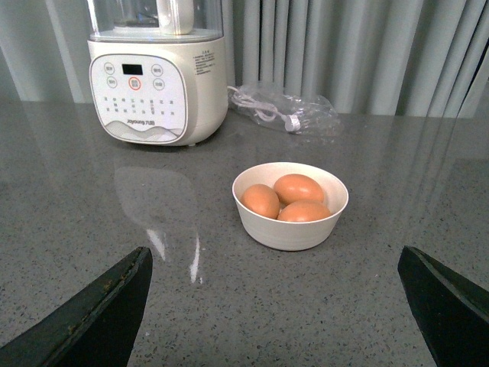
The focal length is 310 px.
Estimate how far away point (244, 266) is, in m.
0.284
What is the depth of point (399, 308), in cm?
24.5
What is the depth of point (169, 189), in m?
0.402
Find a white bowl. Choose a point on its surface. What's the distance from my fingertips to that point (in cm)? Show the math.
Where the fingertips would meet: at (269, 255), depth ≈ 10.0 cm
White bowl: at (291, 222), depth ≈ 26.7 cm
Ahead = object depth − fingertip depth = 26.7 − 10.0 = 16.7 cm
Right of the fingertips ≈ 3.3 cm
Down from the fingertips ≈ 0.8 cm
Straight-line distance = √(ahead² + right² + down²) = √(16.7² + 3.3² + 0.8²) = 17.0 cm
